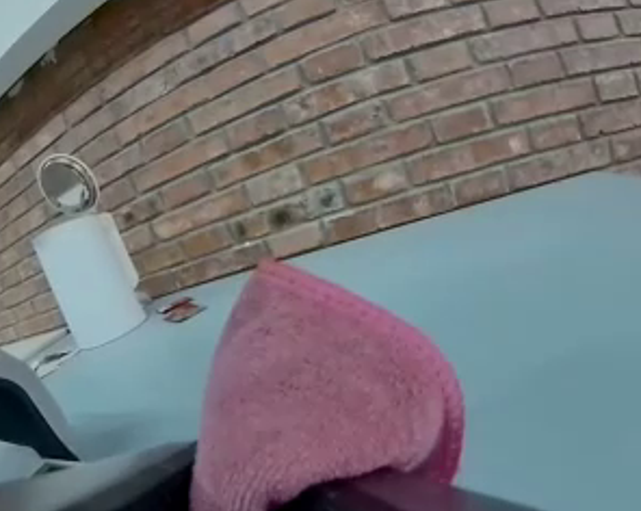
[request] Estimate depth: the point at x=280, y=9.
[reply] Approximately 0.540 m
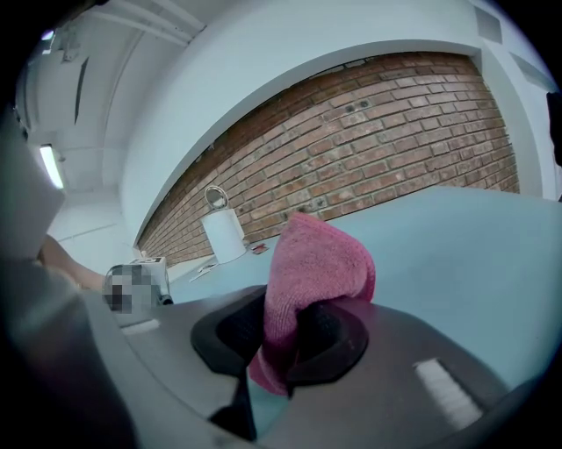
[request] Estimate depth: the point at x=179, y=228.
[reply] Approximately 1.069 m
